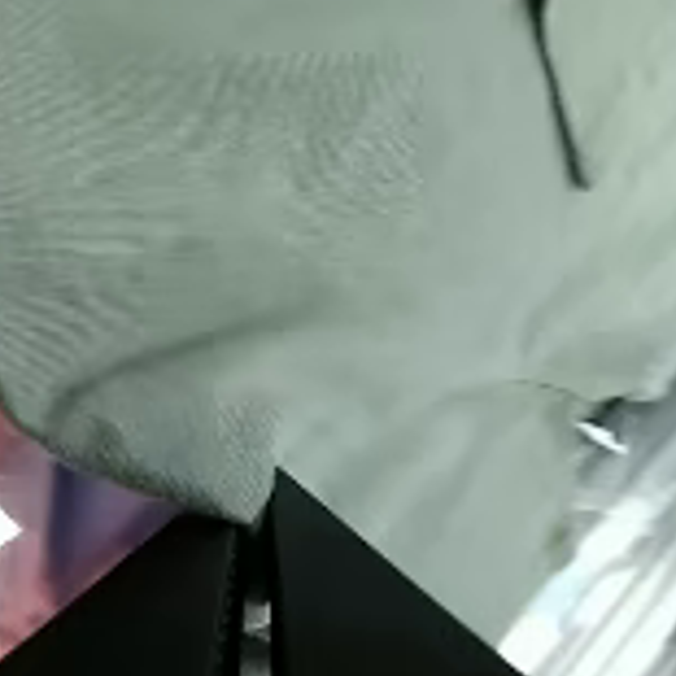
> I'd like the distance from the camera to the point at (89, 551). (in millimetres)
Maybe 195 millimetres.
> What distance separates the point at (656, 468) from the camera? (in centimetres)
It's about 49.3 centimetres away.
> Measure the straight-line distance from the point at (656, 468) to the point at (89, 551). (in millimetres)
That's roughly 355 millimetres.
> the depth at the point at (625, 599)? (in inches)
20.6 inches or so.
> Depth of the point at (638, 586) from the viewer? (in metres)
I'd estimate 0.535 metres.
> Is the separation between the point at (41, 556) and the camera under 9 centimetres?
No
